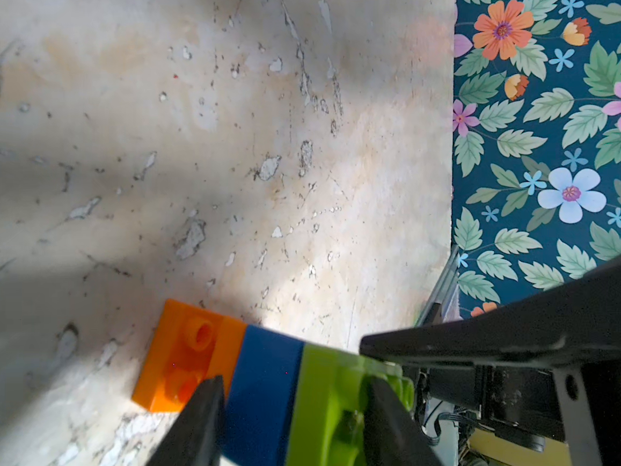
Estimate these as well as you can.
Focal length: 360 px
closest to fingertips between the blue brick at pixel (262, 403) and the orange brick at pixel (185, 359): the blue brick
